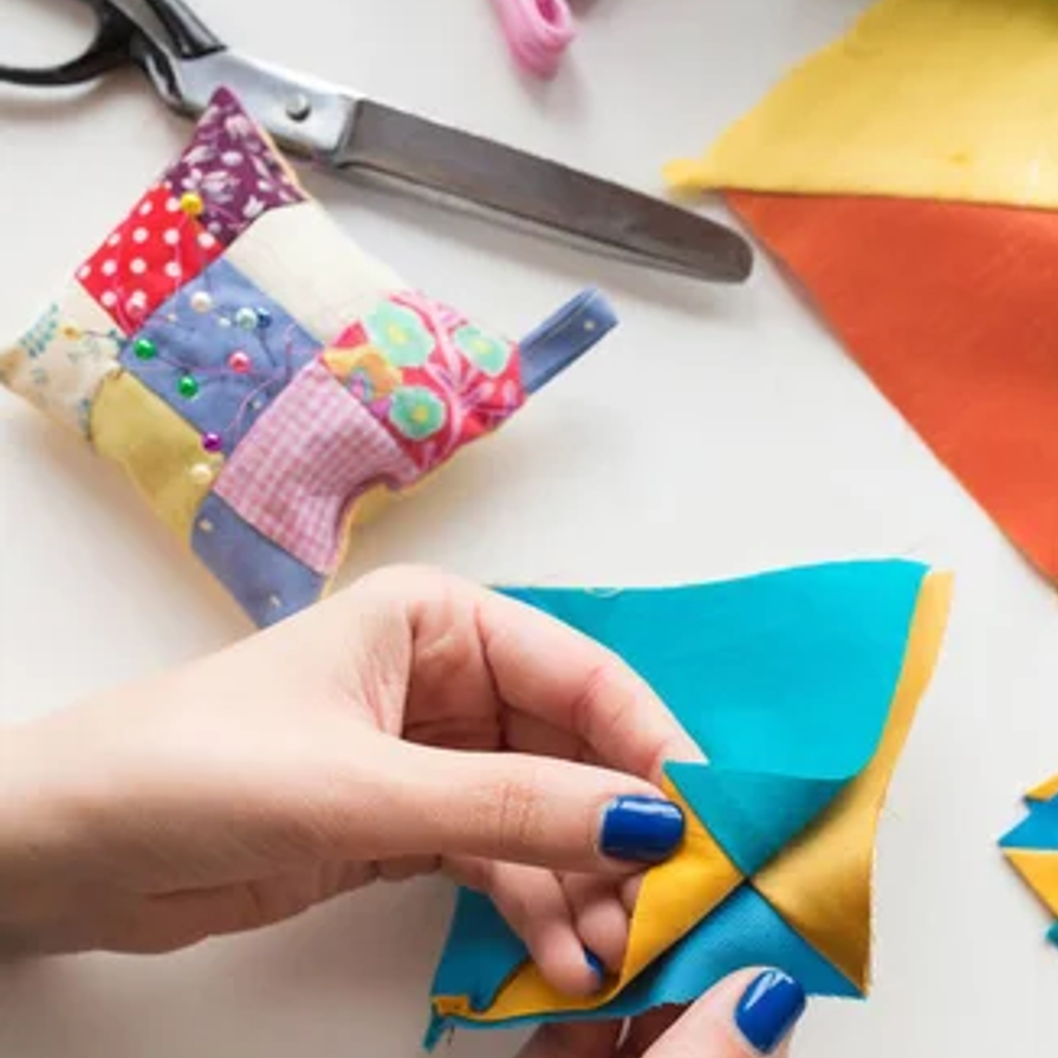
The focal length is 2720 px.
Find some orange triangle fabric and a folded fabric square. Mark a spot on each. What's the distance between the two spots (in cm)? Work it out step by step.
Orange triangle fabric: at (955, 332), depth ≈ 47.2 cm
Folded fabric square: at (754, 790), depth ≈ 41.1 cm
Difference in the image plane ≈ 8.8 cm
Depth difference = 47.2 - 41.1 = 6.1 cm
Total distance = √(difference in the image plane² + depth difference²) = √(8.8² + 6.1²) = 10.7 cm
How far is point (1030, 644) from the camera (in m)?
0.472
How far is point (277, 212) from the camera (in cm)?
45.6
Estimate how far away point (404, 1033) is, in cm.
47.1
